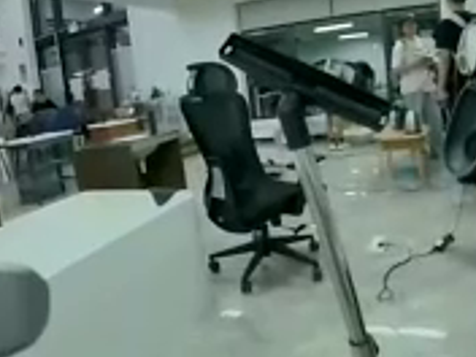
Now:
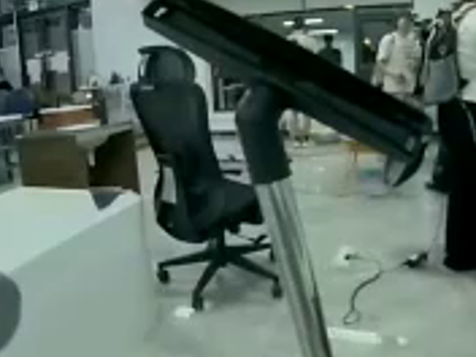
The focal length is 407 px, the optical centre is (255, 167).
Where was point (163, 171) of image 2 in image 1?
[212, 171]
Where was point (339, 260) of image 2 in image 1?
[372, 248]
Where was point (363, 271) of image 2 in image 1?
[395, 256]
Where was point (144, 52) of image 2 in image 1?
[192, 68]
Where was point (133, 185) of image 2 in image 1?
[184, 186]
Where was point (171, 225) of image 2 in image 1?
[221, 219]
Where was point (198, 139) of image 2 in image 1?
[242, 142]
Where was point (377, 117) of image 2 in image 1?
[361, 106]
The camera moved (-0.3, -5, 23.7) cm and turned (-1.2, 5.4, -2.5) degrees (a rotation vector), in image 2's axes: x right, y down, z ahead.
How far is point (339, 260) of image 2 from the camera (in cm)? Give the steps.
Same point in image 1: (372, 248)
Lens distortion: small
Corrected for the turn = (372, 248) rotated by (1.2, -5.4, 2.5) degrees = (328, 242)
Disparity in y = 242 - 260 = -18 px
Pixels from centre = 242 - 167 = 75 px
Depth = (focal length * move down - pixels from centre * move ahead) / disparity = (407 * (-5) - 75 * 23.7) / (-18) = (-2035 - 1777.5) / (-18) = -3812.5 / (-18) = 211.8 cm
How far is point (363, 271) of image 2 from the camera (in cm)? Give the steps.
Same point in image 1: (395, 256)
Lens distortion: too large to triangulate
Depth: about 201.3 cm
